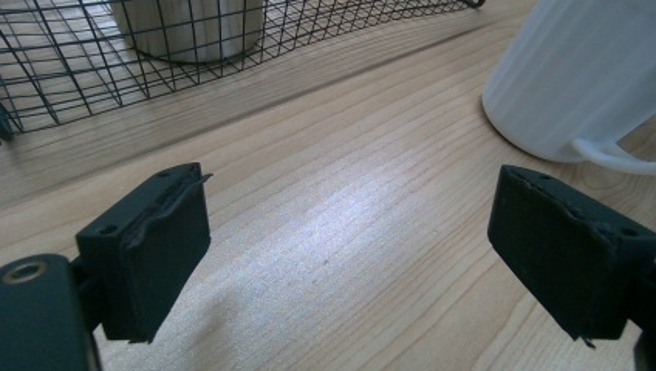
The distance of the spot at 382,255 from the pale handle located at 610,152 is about 14 centimetres.
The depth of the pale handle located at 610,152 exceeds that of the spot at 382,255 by 3 centimetres.
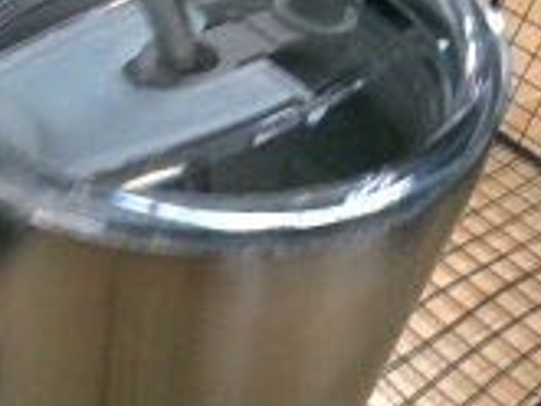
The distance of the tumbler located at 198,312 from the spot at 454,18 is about 6 centimetres.
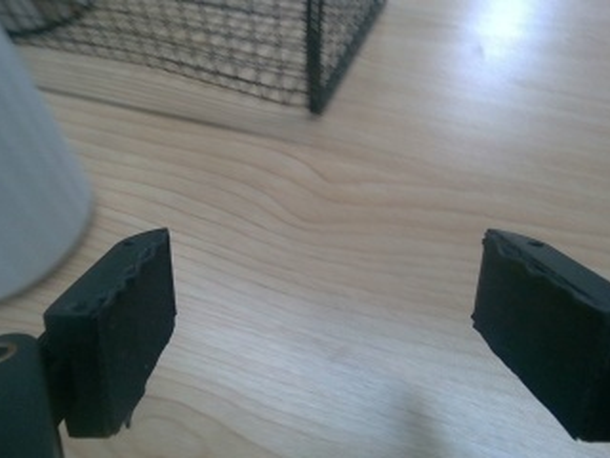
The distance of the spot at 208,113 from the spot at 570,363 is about 20 centimetres.
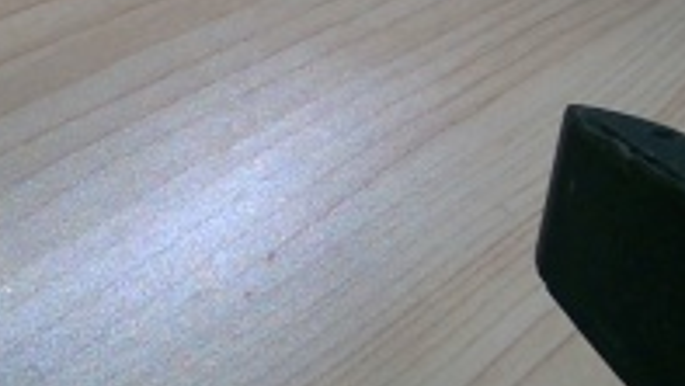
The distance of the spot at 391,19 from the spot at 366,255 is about 7 centimetres.
